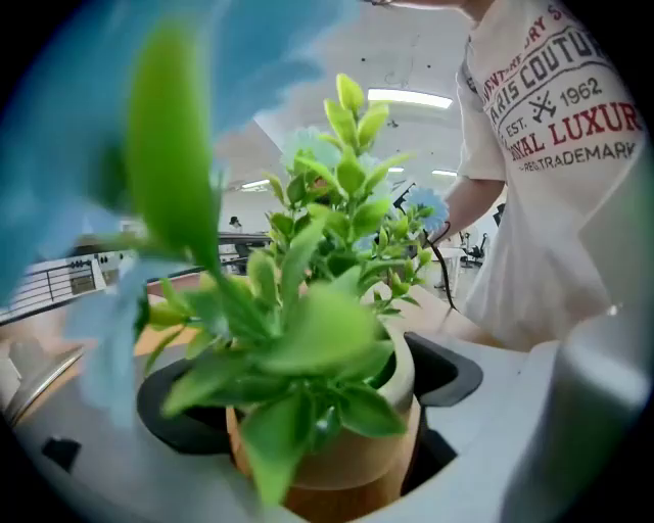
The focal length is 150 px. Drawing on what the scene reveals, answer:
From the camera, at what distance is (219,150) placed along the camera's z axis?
278.8 centimetres

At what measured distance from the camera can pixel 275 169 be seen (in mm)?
3907

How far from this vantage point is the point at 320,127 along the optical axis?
8.625 ft

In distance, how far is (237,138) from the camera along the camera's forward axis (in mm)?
2495

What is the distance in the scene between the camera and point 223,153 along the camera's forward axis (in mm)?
2947
